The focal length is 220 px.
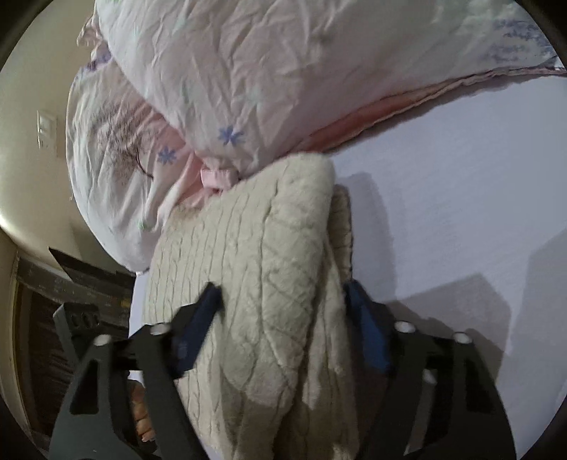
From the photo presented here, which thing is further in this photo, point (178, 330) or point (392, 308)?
point (392, 308)

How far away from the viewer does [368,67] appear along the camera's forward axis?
9.8 cm

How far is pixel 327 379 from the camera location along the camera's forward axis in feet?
0.27

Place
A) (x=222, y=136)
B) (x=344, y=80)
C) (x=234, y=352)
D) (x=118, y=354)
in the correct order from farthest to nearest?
(x=222, y=136)
(x=344, y=80)
(x=234, y=352)
(x=118, y=354)

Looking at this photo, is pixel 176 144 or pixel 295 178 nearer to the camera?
pixel 295 178

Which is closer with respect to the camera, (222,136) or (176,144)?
(222,136)

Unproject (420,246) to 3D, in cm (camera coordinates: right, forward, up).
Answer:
(7.4, 9.9, -0.7)

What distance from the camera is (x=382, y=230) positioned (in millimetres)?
119

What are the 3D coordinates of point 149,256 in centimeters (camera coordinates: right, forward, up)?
(-26.8, 38.2, -4.8)

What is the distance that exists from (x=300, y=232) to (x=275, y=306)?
0.117ft

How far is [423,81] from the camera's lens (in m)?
0.10

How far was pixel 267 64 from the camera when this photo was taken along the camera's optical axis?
107 mm

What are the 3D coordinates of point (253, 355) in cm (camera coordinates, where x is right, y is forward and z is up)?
(-1.3, 8.4, -5.4)

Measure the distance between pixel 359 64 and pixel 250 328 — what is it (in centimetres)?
15.9

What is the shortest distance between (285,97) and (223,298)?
0.438 feet

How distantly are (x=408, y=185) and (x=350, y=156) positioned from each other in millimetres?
57

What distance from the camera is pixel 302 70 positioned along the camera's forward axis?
4.24 inches

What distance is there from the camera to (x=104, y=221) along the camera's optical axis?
1.050 feet

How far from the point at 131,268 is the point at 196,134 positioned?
479 mm

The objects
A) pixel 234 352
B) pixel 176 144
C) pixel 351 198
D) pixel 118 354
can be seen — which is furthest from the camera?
pixel 176 144

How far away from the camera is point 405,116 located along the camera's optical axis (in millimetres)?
129

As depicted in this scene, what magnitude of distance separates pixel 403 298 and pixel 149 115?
31.7 centimetres

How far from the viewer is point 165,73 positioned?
120 millimetres
